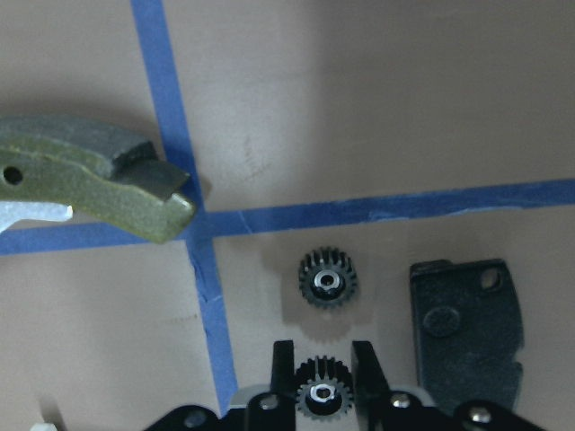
The difference in camera distance, the spot at (435, 393) minus the spot at (134, 225), is 3.3 centimeters.
Measured from the camera, the farther of the spot at (114, 180) and the spot at (260, 233) is the spot at (260, 233).
The estimated depth of the spot at (18, 179) from the camera is 13.4 centimeters.
Measured from the camera, the spot at (49, 53) is 13.5 centimeters away.
Measured in 3D, the distance from the spot at (114, 180) to the spot at (228, 131) is 4.2 centimeters.
